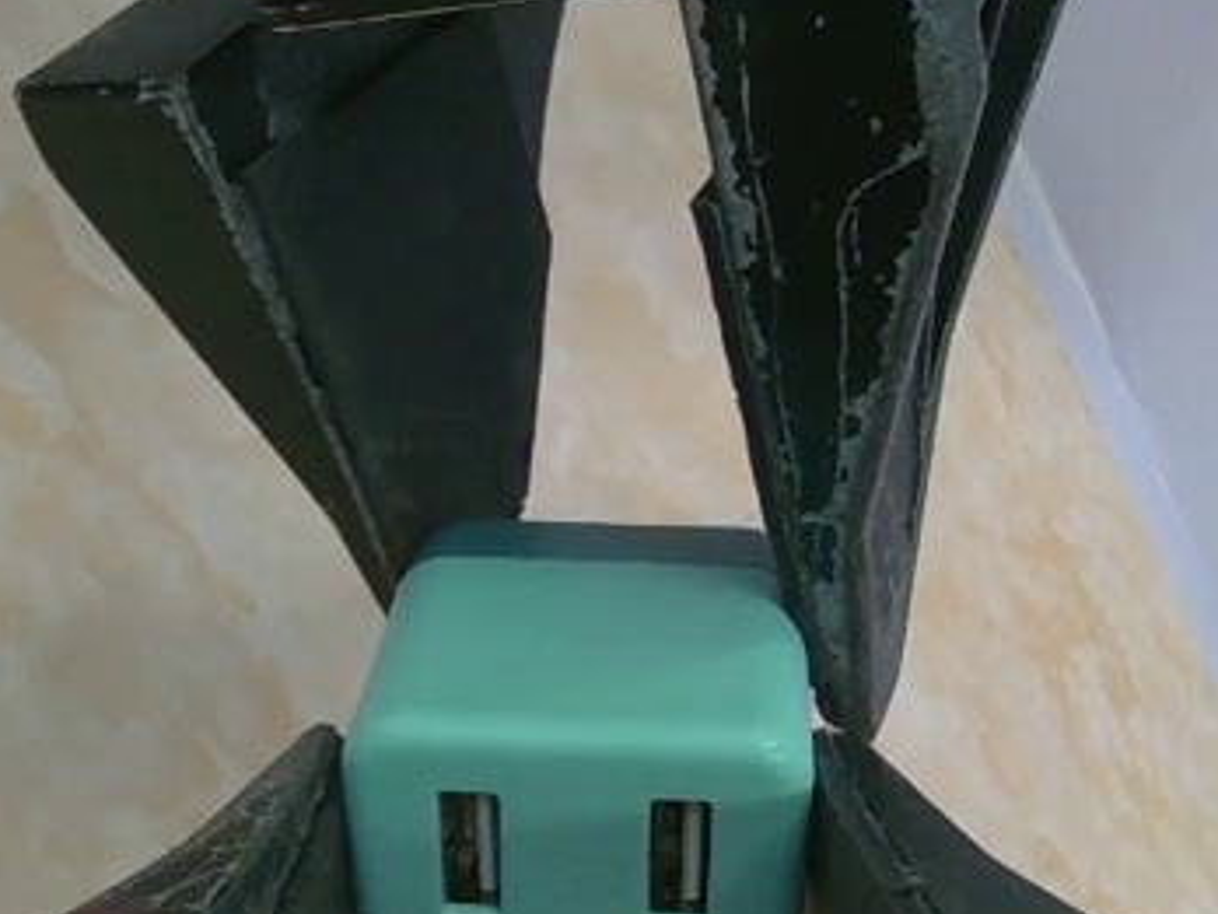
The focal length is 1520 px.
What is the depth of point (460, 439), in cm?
17.0
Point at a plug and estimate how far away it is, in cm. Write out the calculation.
Location: (579, 733)
Endpoints: (348, 738), (810, 754)
Apparent size = √((810 − 348)² + (754 − 738)²) = 462 px
Actual size ≈ 3.9 cm
Distance = focal length × actual size / apparent size = 1520 × 3.9 / 462 = 12.8 cm
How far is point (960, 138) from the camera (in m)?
0.11
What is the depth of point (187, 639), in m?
0.29
